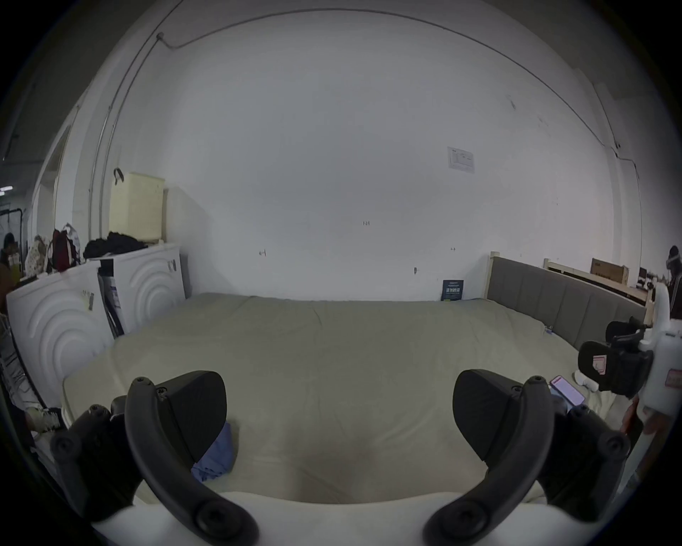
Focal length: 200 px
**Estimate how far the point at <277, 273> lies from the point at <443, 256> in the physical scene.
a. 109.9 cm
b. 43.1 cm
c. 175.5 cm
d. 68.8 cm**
a. 109.9 cm

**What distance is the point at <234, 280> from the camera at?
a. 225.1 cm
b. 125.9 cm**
b. 125.9 cm

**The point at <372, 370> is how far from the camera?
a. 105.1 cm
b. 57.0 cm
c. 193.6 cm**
b. 57.0 cm

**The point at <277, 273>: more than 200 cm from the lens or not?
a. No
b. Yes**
a. No

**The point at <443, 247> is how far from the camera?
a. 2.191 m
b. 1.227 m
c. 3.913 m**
b. 1.227 m

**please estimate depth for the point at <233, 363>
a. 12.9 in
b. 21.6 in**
b. 21.6 in

